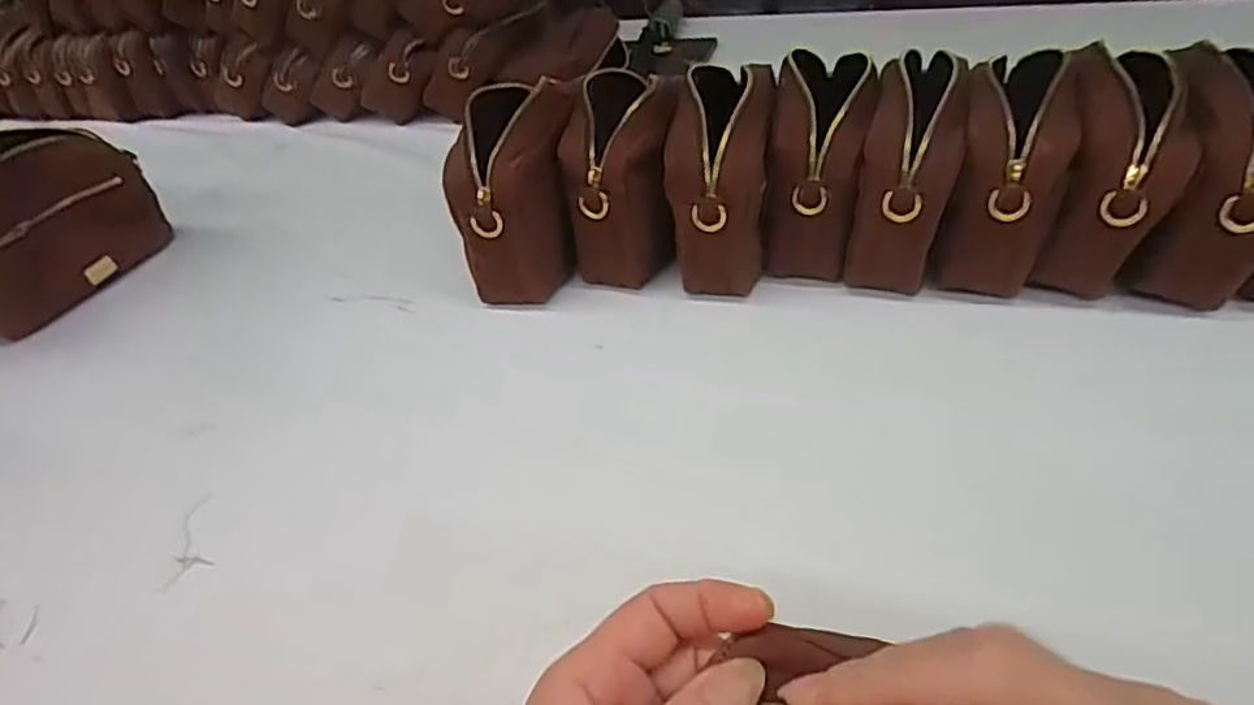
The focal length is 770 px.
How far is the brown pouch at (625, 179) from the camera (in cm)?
61.3
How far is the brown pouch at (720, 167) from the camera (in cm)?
58.7
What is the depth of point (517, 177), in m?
0.56
